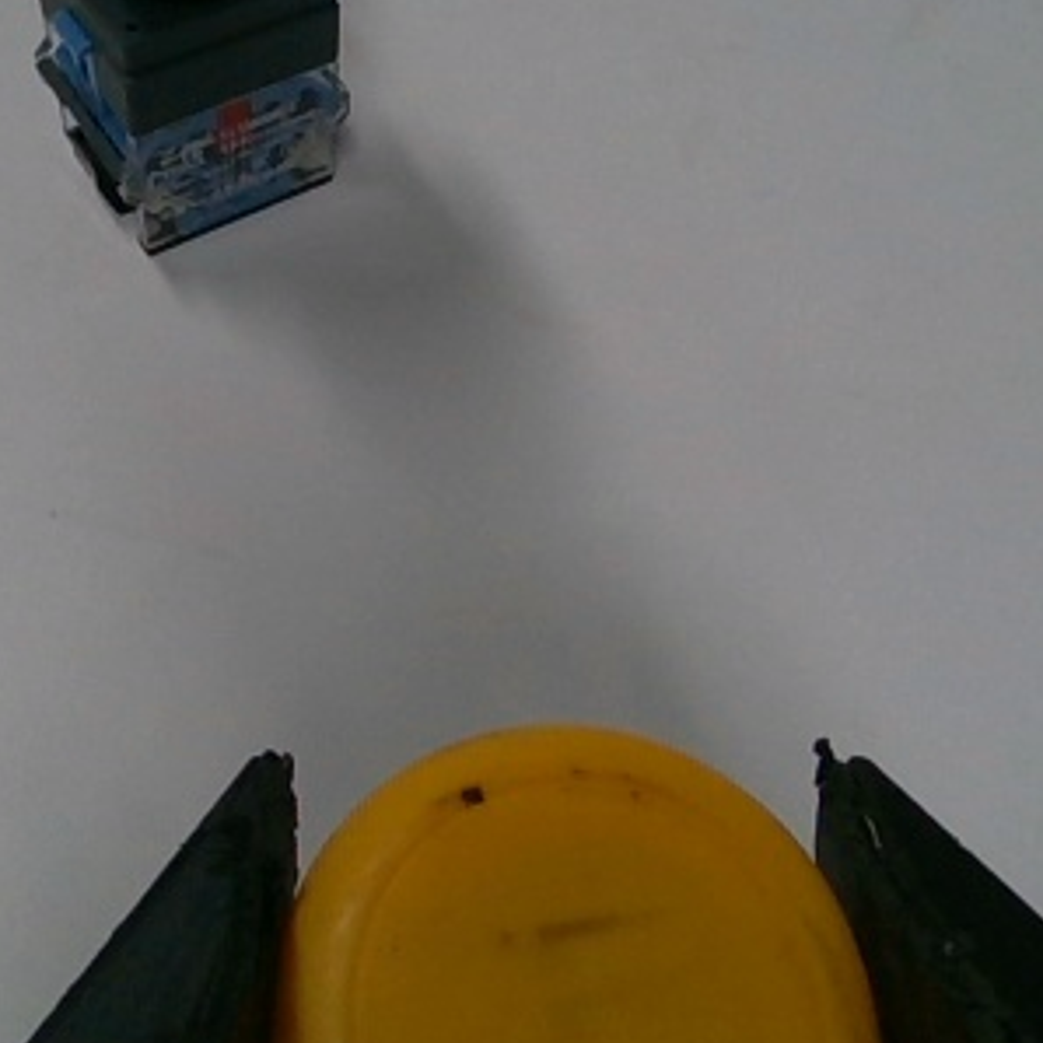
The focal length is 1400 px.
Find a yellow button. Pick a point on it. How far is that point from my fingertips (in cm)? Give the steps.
Where the fingertips would meet: pixel (517, 808), depth ≈ 10.0 cm
Yellow button: pixel (582, 1041), depth ≈ 7.9 cm
Ahead = object depth - fingertip depth = 7.9 - 10.0 = -2.1 cm
Right of the fingertips ≈ 0.2 cm
Down from the fingertips ≈ 0.9 cm
Straight-line distance = √(ahead² + right² + down²) = √((-2.1)² + 0.2² + 0.9²) = 2.3 cm
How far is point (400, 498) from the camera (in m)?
0.186
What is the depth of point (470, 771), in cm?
8.9
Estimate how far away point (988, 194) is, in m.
0.225
